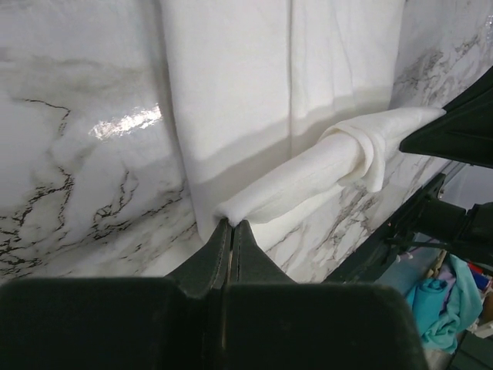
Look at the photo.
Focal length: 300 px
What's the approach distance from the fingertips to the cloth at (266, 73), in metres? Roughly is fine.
0.07

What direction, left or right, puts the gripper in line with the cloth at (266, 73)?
right

